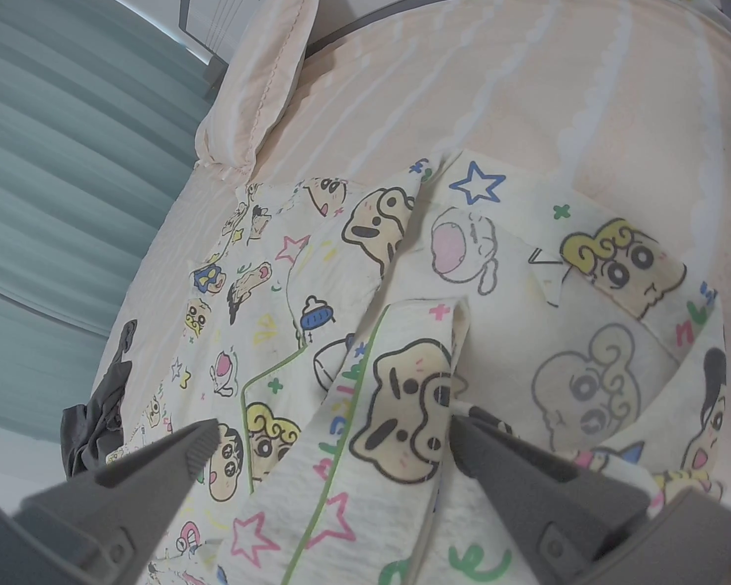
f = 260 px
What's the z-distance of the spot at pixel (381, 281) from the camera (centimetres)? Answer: 12.8 cm
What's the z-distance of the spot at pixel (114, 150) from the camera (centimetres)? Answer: 81.5 cm
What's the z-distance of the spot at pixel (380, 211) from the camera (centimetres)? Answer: 13.0 cm
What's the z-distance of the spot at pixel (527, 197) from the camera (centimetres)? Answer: 10.7 cm
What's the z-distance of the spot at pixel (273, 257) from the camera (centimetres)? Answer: 19.1 cm
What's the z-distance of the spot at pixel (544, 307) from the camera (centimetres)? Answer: 9.1 cm
